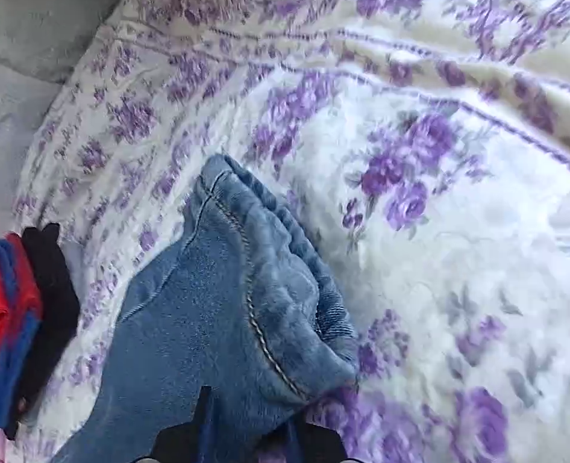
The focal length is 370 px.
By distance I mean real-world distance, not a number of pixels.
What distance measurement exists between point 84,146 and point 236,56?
0.958ft

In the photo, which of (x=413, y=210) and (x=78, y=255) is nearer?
(x=413, y=210)

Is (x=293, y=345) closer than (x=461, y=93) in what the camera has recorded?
Yes

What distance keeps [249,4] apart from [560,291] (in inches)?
16.70

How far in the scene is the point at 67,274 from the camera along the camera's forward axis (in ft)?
1.29

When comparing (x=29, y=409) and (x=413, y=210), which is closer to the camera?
(x=413, y=210)

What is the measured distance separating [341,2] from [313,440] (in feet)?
0.86

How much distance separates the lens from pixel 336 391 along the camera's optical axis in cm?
9.8

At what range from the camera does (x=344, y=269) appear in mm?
120

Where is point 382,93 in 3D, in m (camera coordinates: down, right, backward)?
(-0.061, 0.043, -0.151)

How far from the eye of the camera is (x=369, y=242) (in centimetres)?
11.7

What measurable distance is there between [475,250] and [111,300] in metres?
0.29

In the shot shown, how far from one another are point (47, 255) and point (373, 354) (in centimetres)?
44.8

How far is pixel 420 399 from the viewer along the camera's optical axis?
0.08 meters

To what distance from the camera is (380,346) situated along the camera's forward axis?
9.5 centimetres

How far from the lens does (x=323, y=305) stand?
11.0cm

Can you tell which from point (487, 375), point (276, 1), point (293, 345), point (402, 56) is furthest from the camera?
point (276, 1)

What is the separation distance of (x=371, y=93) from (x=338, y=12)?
106 millimetres

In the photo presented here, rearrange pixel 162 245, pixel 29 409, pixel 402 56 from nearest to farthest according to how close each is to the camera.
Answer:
1. pixel 402 56
2. pixel 162 245
3. pixel 29 409

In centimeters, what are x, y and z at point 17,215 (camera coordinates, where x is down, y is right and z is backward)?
(-5.8, -51.8, -59.5)

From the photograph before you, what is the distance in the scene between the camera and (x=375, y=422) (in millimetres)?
84

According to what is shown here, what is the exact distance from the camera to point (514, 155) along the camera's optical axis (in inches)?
3.63

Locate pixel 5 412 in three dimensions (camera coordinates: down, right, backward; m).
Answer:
(0.224, -0.374, -0.346)
